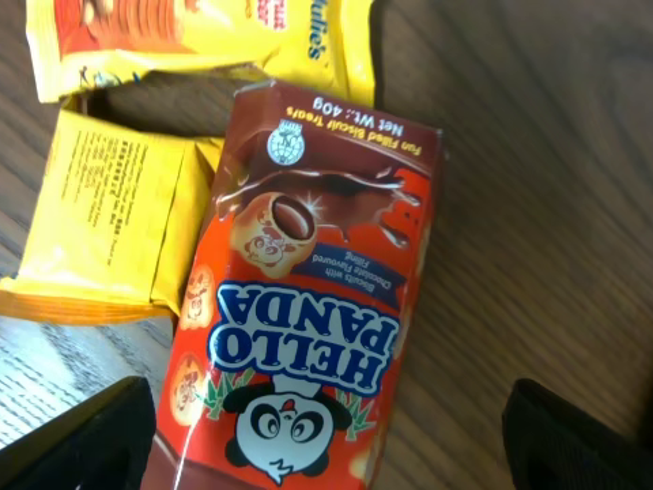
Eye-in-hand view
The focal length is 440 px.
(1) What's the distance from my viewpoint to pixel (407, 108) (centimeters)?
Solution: approximately 18.8 cm
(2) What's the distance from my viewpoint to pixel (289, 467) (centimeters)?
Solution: approximately 13.5 cm
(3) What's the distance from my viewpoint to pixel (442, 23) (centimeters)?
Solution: approximately 19.1 cm
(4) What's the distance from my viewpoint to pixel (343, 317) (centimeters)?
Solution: approximately 13.8 cm
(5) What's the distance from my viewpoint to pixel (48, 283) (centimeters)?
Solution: approximately 14.1 cm
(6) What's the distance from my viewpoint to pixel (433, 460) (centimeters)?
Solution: approximately 18.8 cm
